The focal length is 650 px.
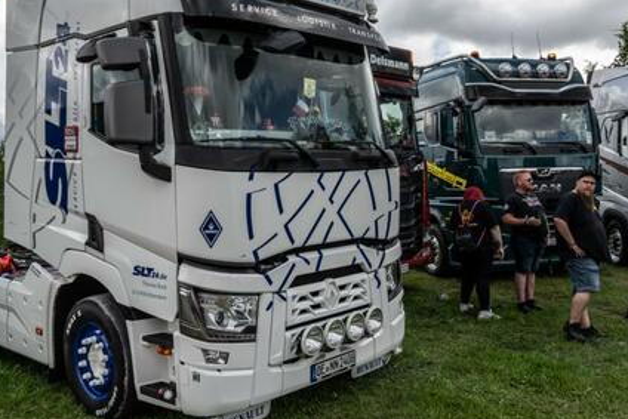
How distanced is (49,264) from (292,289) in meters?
2.02

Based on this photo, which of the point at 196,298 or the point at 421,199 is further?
the point at 421,199

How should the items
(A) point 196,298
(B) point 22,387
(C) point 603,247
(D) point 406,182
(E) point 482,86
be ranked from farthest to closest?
(E) point 482,86
(D) point 406,182
(C) point 603,247
(B) point 22,387
(A) point 196,298

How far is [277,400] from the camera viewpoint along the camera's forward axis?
486 cm

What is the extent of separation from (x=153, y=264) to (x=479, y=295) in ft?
15.8

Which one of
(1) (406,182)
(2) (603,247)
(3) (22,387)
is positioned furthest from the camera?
(1) (406,182)

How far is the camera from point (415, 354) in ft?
20.0

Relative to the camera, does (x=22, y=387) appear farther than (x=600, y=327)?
No

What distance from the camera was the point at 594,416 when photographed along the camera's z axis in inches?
181

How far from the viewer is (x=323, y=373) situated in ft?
14.2

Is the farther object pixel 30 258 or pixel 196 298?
pixel 30 258

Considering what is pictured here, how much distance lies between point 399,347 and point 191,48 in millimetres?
2799

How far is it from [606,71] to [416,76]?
4007mm

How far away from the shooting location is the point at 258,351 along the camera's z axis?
3950 millimetres

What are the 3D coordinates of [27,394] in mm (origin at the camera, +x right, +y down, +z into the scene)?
(-2181, 1408, 4864)

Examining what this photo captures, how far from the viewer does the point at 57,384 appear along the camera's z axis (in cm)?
514

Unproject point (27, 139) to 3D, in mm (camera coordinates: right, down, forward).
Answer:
(-2268, -551, 5052)

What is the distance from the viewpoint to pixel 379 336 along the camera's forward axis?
481 centimetres

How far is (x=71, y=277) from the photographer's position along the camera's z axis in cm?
465

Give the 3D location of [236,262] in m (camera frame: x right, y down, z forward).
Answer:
(-0.47, 0.32, 3.87)

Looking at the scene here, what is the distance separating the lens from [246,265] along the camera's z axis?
3900 millimetres

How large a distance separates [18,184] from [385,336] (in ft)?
10.5

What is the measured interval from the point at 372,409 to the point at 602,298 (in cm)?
539
